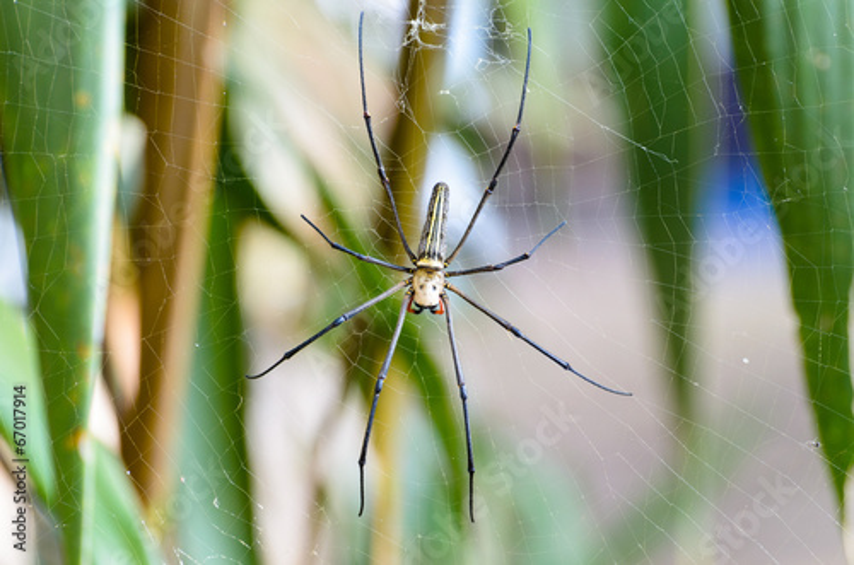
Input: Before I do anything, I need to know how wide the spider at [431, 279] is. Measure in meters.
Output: It's about 0.104 meters across.
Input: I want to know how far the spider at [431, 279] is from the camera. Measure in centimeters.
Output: That's 26.5 centimeters.
